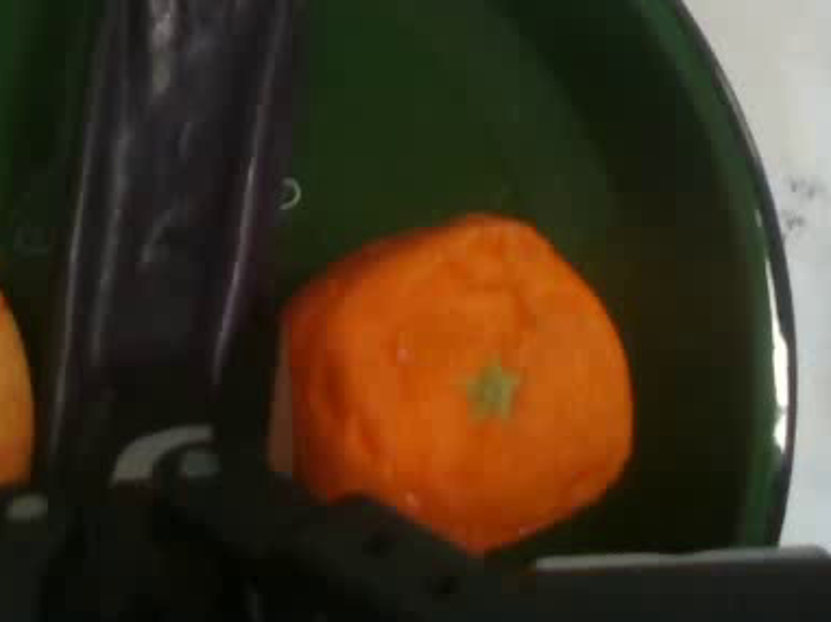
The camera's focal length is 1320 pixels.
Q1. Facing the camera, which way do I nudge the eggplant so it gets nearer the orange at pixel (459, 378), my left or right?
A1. left

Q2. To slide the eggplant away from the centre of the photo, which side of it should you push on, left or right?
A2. right

